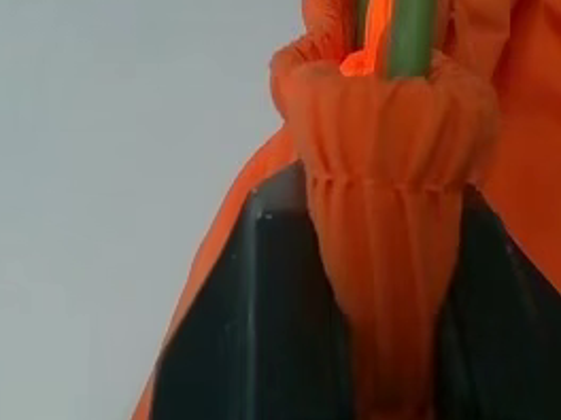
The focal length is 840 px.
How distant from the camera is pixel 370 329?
6.6 cm

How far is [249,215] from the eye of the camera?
7.4 cm

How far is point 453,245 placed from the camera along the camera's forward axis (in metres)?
0.068

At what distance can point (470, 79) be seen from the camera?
6.7 cm

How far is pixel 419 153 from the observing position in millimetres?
64

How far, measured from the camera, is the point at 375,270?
6.5cm

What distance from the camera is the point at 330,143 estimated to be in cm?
6.5

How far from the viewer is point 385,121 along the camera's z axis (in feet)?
0.210

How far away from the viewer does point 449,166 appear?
0.214ft
